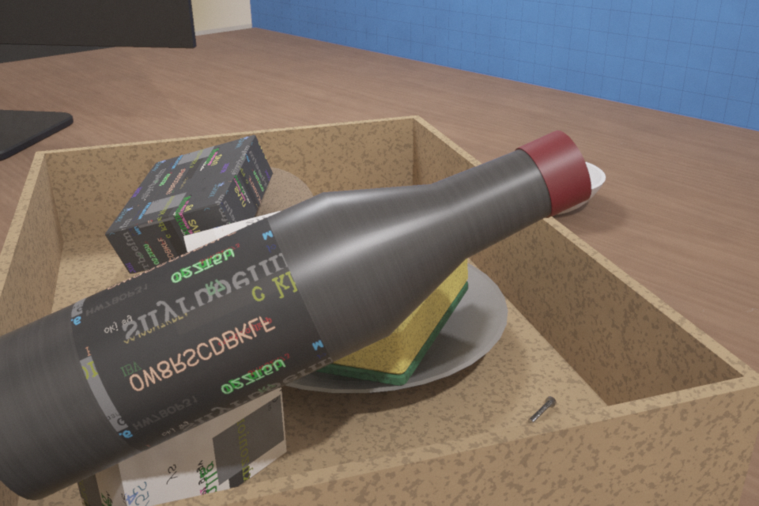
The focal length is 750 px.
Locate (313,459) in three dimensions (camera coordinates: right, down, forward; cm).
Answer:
(-3.1, 9.8, 35.5)

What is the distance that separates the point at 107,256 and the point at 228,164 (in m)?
0.176

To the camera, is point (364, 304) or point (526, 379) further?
point (526, 379)

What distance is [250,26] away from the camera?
17.415ft

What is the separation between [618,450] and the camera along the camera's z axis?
27.6 cm

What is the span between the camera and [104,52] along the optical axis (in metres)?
1.285

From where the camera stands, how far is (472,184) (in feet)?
0.908

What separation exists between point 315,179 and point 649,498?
0.396 m

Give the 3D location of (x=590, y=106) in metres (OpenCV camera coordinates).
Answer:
(0.265, -0.184, 0.934)

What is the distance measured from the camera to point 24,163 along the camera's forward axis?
761mm

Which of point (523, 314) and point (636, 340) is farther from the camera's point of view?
point (523, 314)

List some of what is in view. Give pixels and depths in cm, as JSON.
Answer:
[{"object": "box", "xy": [189, 201], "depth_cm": 40.9}, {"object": "bolt", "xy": [548, 404], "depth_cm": 38.5}]

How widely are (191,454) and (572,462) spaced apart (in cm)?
15.3

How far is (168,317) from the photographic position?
0.250m

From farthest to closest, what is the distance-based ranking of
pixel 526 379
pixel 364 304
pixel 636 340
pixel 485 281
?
1. pixel 485 281
2. pixel 526 379
3. pixel 636 340
4. pixel 364 304

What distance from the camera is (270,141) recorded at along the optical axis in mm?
595

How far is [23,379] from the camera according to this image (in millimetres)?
246

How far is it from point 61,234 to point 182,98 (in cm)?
46.2
